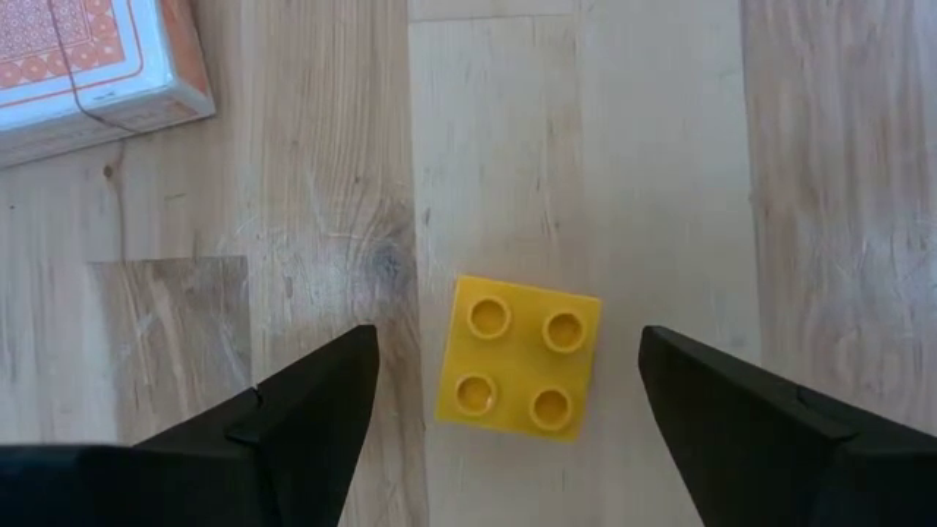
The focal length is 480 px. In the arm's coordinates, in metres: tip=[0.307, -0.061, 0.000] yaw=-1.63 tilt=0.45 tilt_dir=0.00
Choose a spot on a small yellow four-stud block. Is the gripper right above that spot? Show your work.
Small yellow four-stud block: at (521, 359)
Spot straight below the gripper: (515, 350)
Error right in the picture ≈ 0.001 m
Error up in the picture ≈ -0.001 m
Picture right, in the arm's axes = (cos(yaw), sin(yaw)) = (cos(-1.63), sin(-1.63)) = (-0.059, -0.998)
Picture up, in the arm's axes = (-sin(yaw), cos(yaw)) = (0.998, -0.059)
Move = error right × picture right + error up × picture up = 0.001 × (-0.059, -0.998) + (-0.001) × (0.998, -0.059) = (-0.001, -0.001) m
New position = tip + move = (0.307, -0.061) + (-0.001, -0.001) = (0.306, -0.062) m
Distance to move = √((-0.001)² + (-0.001)²) = 0.001 m
Lined up (within 0.02 m)? 0.001 < 0.02, so yes
